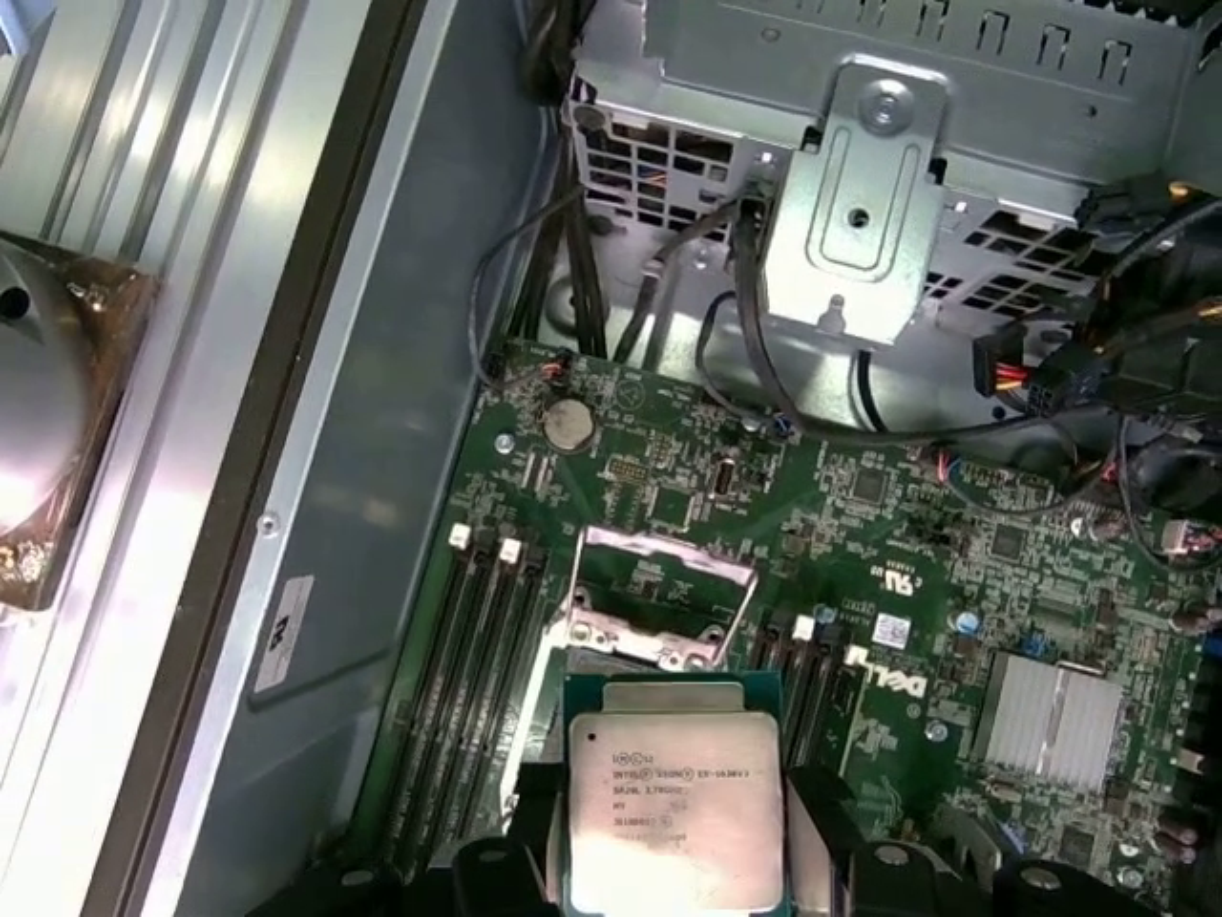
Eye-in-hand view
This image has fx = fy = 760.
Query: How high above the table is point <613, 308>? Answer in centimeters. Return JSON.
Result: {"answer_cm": 0.0}
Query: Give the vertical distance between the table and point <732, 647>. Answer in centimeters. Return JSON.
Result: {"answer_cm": 1.8}
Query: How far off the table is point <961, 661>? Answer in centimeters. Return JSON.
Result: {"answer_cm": 1.5}
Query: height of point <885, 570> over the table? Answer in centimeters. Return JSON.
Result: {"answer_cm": 1.6}
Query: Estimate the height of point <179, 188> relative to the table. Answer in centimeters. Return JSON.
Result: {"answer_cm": 0.0}
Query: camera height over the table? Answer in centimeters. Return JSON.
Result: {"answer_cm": 32.3}
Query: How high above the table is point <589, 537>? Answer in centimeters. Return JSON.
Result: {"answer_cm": 2.0}
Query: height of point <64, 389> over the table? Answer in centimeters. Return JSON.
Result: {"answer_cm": 2.4}
